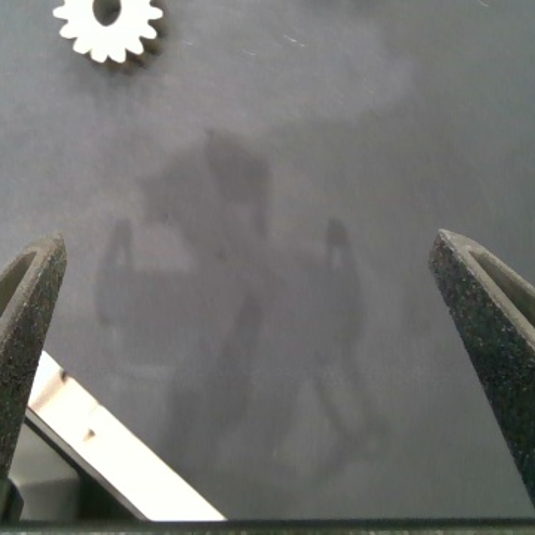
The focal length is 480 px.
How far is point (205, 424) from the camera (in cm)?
25.7
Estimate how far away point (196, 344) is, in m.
0.25
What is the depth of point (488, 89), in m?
0.21
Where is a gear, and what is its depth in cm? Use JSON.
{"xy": [106, 42], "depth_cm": 20.0}
